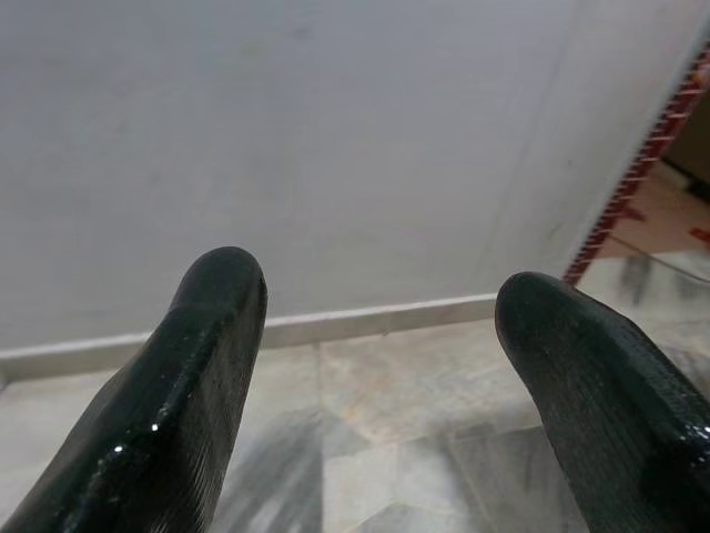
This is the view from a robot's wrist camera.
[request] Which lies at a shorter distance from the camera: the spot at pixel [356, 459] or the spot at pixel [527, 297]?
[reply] the spot at pixel [527, 297]
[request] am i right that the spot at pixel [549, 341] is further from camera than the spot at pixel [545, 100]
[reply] nope
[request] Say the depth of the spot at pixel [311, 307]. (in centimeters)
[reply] 96.4 centimeters
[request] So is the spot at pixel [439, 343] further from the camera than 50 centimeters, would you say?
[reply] yep
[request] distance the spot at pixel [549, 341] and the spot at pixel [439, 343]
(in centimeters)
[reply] 102.9 centimeters
